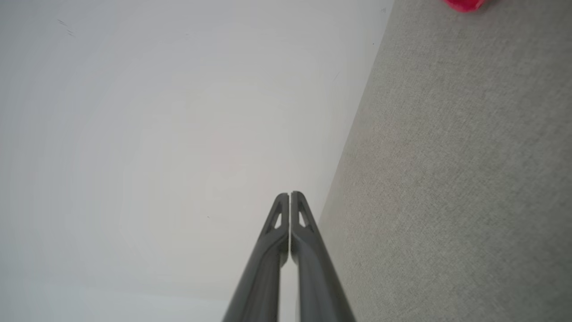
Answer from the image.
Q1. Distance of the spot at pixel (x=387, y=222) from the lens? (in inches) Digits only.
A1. 9.2

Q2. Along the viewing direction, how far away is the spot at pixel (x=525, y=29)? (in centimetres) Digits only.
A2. 12.2

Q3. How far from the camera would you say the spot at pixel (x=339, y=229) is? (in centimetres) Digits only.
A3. 36.4

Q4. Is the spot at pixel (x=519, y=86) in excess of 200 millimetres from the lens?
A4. No

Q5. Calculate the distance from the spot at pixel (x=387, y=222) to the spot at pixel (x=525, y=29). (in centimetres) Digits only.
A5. 18.7

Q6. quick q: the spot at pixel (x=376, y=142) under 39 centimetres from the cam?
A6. Yes

